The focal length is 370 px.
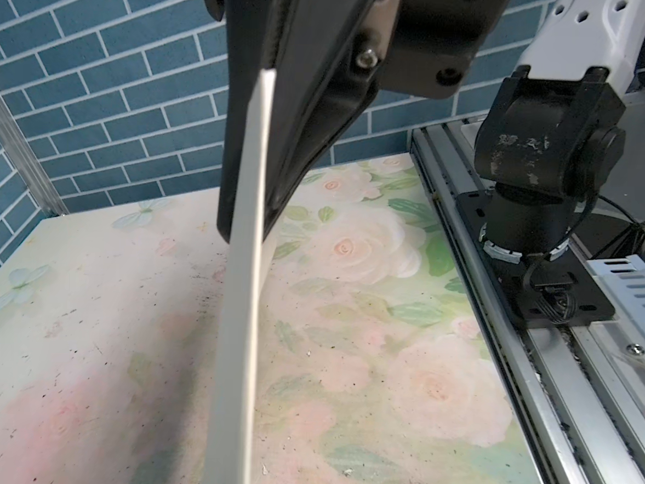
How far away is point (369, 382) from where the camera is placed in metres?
0.331

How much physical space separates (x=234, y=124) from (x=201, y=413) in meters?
0.291

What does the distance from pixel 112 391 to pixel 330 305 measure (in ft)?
0.822

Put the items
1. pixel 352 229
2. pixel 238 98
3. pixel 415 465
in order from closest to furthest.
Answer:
pixel 238 98
pixel 415 465
pixel 352 229

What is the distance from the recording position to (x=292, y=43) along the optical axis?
9.4cm

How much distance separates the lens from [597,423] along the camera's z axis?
0.303m

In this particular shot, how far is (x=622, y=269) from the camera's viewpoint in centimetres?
41.8

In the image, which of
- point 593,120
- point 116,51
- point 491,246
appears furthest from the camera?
point 116,51

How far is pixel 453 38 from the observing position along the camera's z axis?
5.43 inches

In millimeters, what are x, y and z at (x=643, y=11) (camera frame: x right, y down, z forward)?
(197, -134, 328)

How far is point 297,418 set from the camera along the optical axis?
30.6cm

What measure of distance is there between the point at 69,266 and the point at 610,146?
64.0 centimetres

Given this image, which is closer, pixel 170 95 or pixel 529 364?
pixel 529 364

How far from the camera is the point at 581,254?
453 mm

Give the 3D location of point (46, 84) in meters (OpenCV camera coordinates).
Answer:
(-0.490, -0.266, 0.598)

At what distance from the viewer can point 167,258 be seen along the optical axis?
0.507 m

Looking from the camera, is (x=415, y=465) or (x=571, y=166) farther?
(x=571, y=166)

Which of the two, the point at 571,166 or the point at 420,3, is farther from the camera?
the point at 571,166

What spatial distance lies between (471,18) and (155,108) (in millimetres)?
629

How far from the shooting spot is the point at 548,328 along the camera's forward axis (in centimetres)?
36.9

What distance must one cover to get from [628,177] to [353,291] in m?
0.328

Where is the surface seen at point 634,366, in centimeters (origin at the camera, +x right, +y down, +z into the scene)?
(22.5, 9.2, 33.5)
